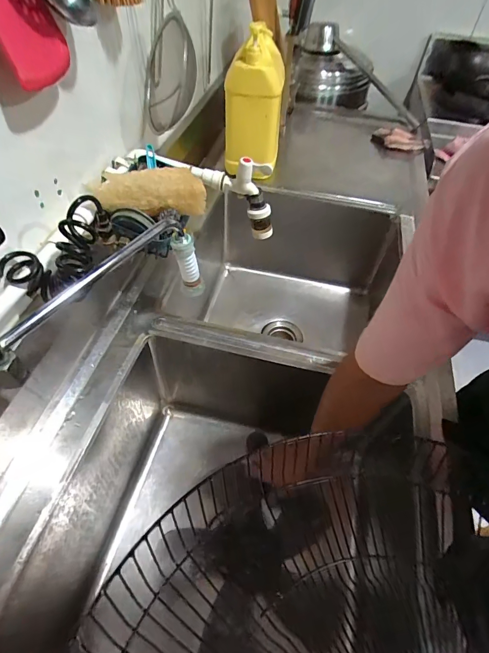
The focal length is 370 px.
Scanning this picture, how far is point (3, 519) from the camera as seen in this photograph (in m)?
0.450

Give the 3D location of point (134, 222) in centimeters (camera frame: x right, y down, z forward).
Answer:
(-16.5, -15.6, 55.4)

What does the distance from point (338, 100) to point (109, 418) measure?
122.0 cm

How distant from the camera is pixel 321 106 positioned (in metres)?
1.261

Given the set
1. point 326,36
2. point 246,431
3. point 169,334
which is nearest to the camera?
point 169,334

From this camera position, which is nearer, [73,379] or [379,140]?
[73,379]

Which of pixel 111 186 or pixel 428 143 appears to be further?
pixel 428 143

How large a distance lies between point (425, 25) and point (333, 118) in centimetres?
44.9

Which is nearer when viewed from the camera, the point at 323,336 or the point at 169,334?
the point at 169,334

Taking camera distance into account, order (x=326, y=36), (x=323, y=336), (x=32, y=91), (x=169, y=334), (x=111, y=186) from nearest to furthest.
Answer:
(x=32, y=91)
(x=111, y=186)
(x=169, y=334)
(x=323, y=336)
(x=326, y=36)

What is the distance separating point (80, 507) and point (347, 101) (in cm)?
136.6

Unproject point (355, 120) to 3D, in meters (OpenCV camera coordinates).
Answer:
(0.392, -0.726, 1.295)

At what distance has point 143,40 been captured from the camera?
623mm

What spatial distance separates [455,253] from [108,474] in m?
0.595

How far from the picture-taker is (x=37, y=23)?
407mm

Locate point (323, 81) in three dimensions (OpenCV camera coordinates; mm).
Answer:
(266, -819, 1231)

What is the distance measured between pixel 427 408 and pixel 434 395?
23 millimetres

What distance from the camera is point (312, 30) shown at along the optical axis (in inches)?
46.12

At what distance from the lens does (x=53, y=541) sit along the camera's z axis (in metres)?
0.480

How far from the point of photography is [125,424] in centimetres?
64.1

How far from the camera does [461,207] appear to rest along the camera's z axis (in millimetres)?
256

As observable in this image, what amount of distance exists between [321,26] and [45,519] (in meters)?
1.505

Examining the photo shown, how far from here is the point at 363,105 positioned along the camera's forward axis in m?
1.291
